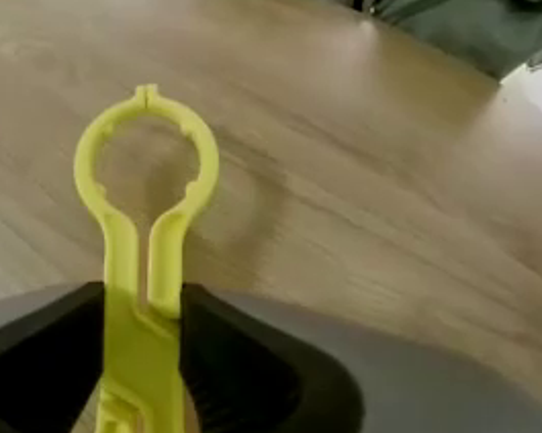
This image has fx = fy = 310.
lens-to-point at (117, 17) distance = 0.187 m
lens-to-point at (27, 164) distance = 0.126 m
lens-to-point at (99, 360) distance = 0.094 m
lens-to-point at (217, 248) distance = 0.139 m
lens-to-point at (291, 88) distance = 0.191 m
